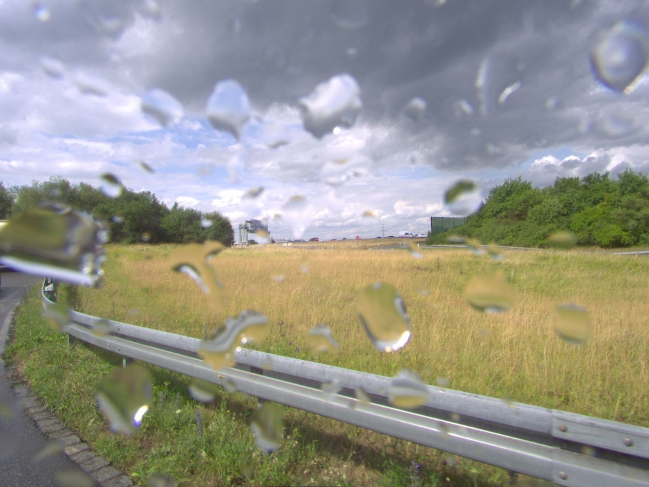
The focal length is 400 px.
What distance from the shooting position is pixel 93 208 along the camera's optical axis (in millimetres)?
68807

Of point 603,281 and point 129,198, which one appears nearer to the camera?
point 603,281

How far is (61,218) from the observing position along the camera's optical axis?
6206 centimetres

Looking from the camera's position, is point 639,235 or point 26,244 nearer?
point 26,244

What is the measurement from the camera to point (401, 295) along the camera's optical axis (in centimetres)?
1525

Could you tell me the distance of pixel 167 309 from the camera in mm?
9548

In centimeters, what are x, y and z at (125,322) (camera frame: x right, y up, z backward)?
(-397, -152, -771)

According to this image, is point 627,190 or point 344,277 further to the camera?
point 627,190

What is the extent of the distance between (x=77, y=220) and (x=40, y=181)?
11716 millimetres

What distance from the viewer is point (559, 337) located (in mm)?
7996

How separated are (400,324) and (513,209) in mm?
61251

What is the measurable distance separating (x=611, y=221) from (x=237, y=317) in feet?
175

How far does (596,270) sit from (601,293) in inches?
348

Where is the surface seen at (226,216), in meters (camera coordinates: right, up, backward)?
(-19.68, 5.22, -78.63)

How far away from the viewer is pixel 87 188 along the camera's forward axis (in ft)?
225

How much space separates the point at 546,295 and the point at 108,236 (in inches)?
2662

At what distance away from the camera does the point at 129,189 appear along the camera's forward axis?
72.6 meters

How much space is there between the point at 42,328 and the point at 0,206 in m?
77.0

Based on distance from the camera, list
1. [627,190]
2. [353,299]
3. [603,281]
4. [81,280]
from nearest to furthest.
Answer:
[353,299] < [81,280] < [603,281] < [627,190]

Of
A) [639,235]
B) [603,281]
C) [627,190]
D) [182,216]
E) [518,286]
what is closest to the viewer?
[518,286]

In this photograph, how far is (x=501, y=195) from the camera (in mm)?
69428

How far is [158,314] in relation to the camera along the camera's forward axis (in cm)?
879

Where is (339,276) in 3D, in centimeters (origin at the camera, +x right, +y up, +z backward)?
(70, -151, -1904)
